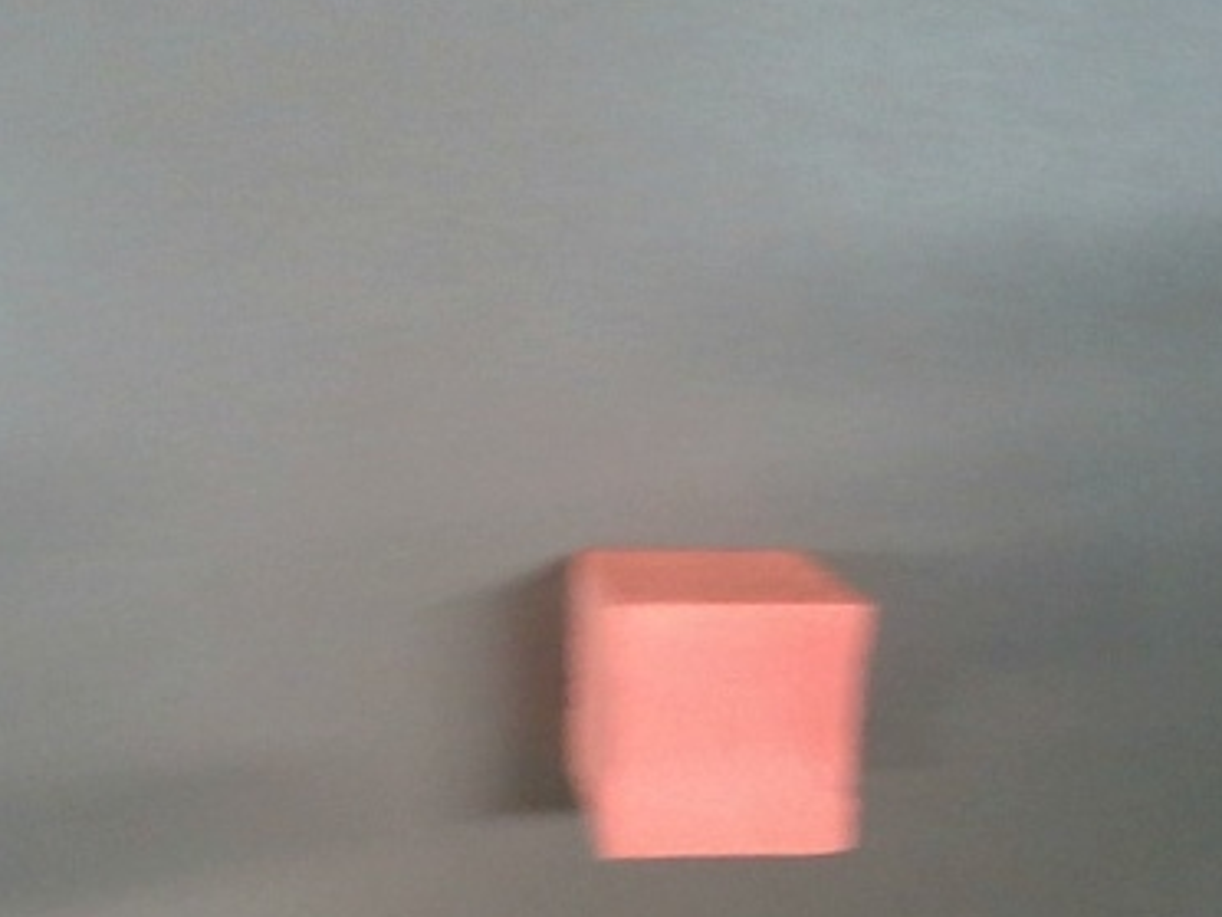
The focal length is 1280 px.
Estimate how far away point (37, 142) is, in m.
0.309
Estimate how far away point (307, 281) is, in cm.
32.1
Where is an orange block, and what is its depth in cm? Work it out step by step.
Pixel: (717, 701)
Edge pixels: (721, 553), (721, 856)
Span in the image = 856 − 553 = 303 px
Actual span ≈ 7.6 cm
Distance from the camera = focal length × actual span / span in the image = 1280 × 7.6 / 303 = 32.1 cm
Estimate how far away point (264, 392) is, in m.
0.327
